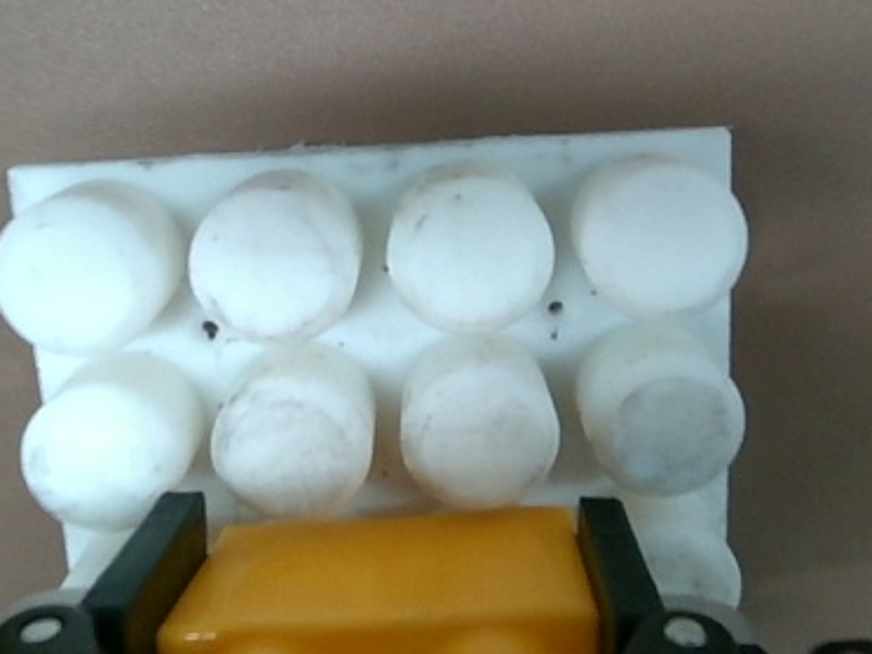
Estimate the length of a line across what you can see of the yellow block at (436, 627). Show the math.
True size ~ 5.8 cm
Opposite edges: (162, 627), (601, 627)
Size in pixels = 601 - 162 = 439 px
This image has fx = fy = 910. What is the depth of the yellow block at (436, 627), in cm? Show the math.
Distance = focal length * true size / size in pixels = 910 * 5.8 / 439 = 12.0 cm
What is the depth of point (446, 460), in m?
0.150
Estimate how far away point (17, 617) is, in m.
0.113
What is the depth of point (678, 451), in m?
0.150
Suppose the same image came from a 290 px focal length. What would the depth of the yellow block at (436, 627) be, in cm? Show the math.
Distance = focal length * true size / size in pixels = 290 * 5.8 / 439 = 3.8 cm
